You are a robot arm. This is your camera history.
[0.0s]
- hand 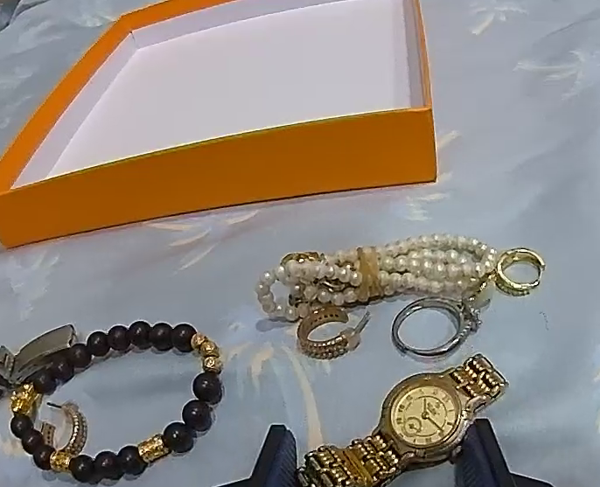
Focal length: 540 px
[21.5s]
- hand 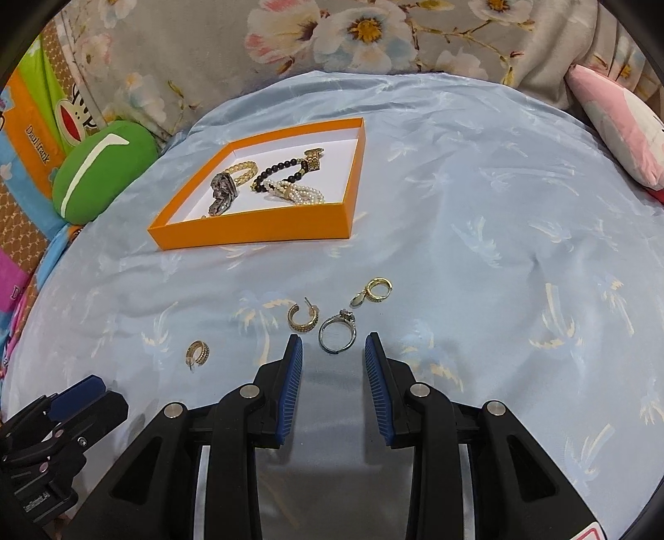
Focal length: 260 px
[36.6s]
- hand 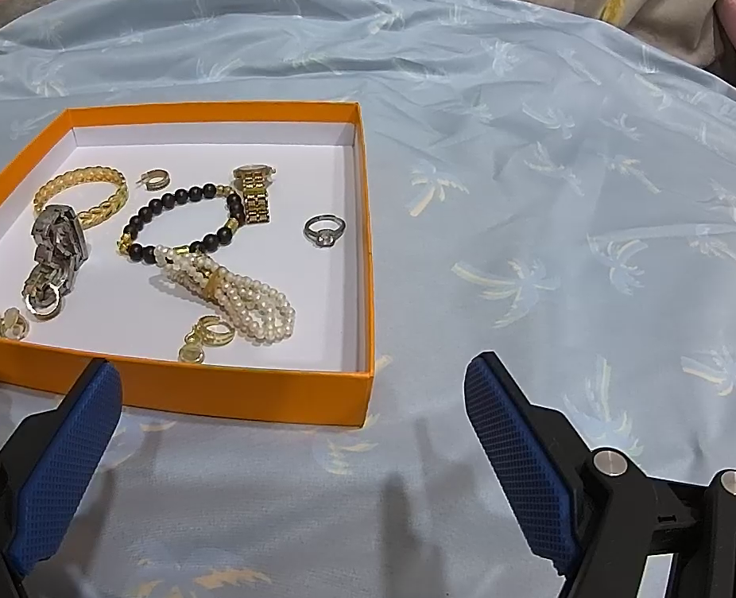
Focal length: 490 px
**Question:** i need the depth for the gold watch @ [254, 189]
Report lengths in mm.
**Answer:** 250 millimeters.

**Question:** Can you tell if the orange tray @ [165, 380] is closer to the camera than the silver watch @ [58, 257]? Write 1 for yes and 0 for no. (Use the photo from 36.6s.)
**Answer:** 1

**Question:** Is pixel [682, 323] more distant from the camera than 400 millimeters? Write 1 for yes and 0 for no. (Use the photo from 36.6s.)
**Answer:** 0

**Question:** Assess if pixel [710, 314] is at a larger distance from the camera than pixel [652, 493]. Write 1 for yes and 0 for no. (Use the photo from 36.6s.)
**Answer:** 1

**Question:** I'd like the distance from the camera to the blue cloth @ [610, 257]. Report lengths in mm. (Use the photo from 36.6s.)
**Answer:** 249 millimeters or so.

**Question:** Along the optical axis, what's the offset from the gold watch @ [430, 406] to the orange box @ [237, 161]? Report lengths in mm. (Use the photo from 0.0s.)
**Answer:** Just about 67 millimeters.

